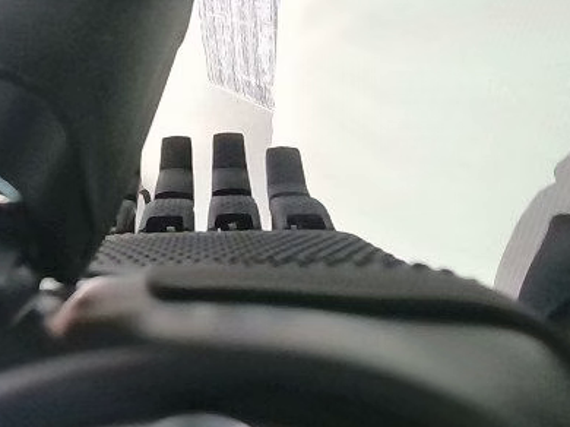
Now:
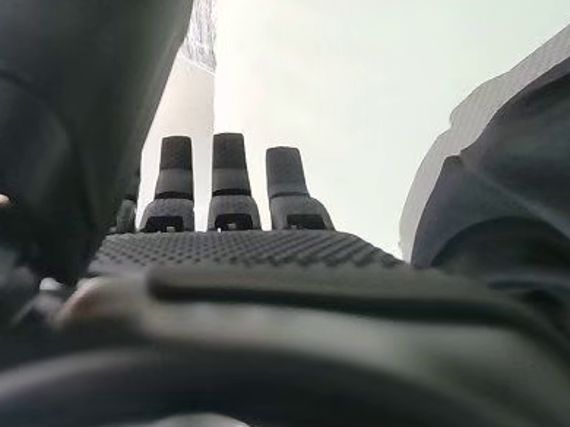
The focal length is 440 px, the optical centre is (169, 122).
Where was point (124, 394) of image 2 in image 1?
on the gripper
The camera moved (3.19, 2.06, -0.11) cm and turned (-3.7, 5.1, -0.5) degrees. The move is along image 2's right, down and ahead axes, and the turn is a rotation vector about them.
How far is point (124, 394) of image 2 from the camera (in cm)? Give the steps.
Match in image 1: it moves with the camera, so can't triangulate
Depth by eye ≈ 4.9 cm
